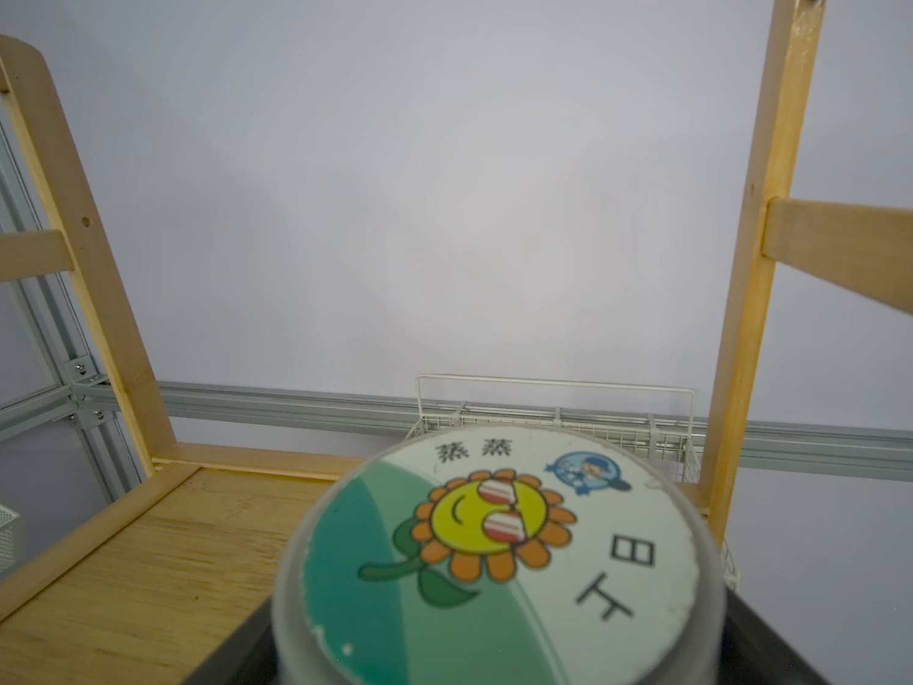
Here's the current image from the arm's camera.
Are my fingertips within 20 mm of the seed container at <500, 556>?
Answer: No.
